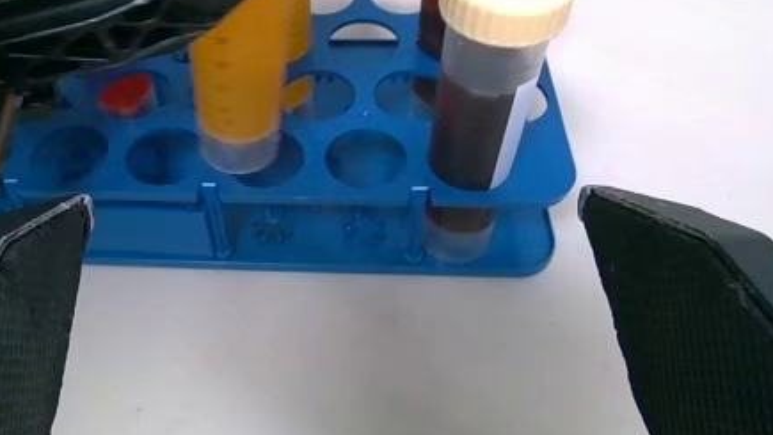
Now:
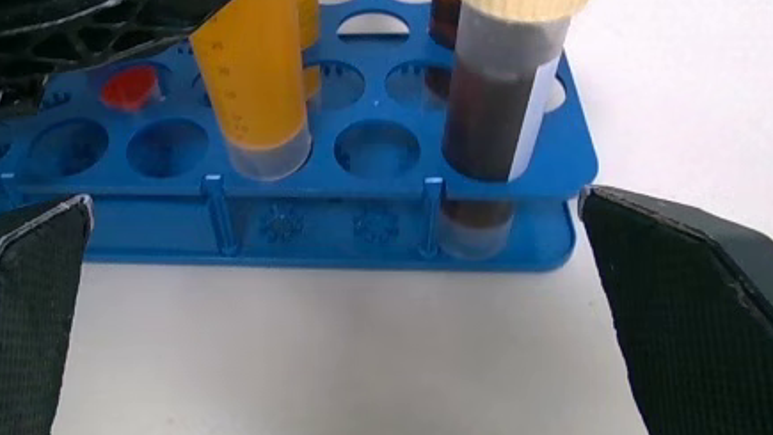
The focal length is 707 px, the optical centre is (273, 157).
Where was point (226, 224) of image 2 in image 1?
[220, 229]
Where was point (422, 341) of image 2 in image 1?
[403, 346]
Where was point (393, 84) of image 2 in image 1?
[383, 92]
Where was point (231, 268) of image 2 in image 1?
[225, 268]
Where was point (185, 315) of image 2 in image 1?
[178, 310]
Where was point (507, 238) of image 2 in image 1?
[489, 243]
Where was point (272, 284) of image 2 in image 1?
[263, 285]
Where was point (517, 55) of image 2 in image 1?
[499, 74]
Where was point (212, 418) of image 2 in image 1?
[198, 410]
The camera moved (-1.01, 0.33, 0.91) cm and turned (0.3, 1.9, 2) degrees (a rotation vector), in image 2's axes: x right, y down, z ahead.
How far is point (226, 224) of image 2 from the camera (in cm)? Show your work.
Match in image 1: (220, 229)
Lens distortion: small
Without the rotation = (220, 229) rotated by (-0.3, -1.9, -2) degrees = (199, 235)
Parallax in x = 199 - 226 = -27 px
Pixels from centre = 199 - 273 = -74 px
Depth = (focal length × move right - pixels from centre × move ahead) / parallax = (707 × (-1.01) - (-74) × 0.91) / (-27) = (-714.07 - (-67.34)) / (-27) = -646.73 / (-27) = 24.0 cm
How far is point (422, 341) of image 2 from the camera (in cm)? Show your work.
Match in image 1: (403, 346)
Lens distortion: small
Without the rotation = (403, 346) rotated by (-0.3, -1.9, -2) degrees = (386, 345)
Parallax in x = 386 - 422 = -36 px
Pixels from centre = 386 - 273 = 113 px
Depth = (focal length × move right - pixels from centre × move ahead) / parallax = (707 × (-1.01) - 113 × 0.91) / (-36) = (-714.07 - 102.83) / (-36) = -816.9 / (-36) = 22.7 cm
